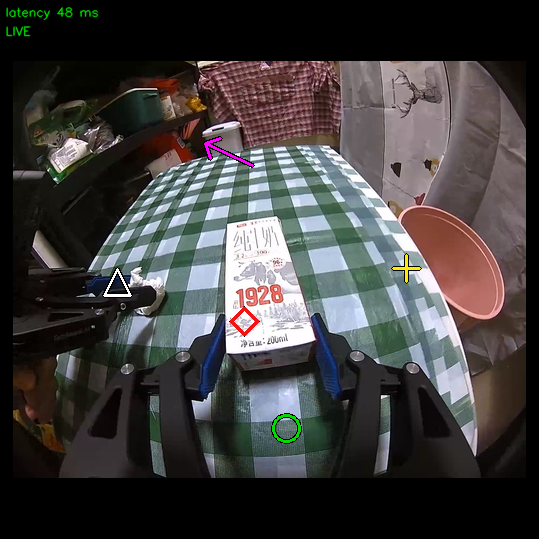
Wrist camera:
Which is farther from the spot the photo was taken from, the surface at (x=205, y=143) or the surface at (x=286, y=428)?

surface at (x=205, y=143)

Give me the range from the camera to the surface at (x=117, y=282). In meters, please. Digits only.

0.147

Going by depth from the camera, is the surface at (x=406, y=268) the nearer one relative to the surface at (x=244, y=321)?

No

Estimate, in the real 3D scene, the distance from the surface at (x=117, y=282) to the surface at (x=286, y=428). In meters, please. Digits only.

0.187

